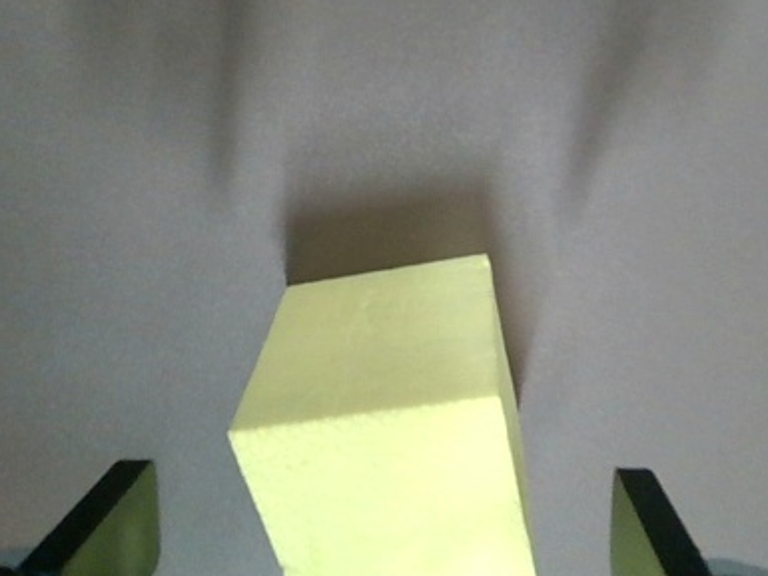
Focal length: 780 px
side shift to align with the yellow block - 0.2 cm to the left.
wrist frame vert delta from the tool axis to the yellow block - 1.7 cm up.
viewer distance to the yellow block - 16.0 cm.
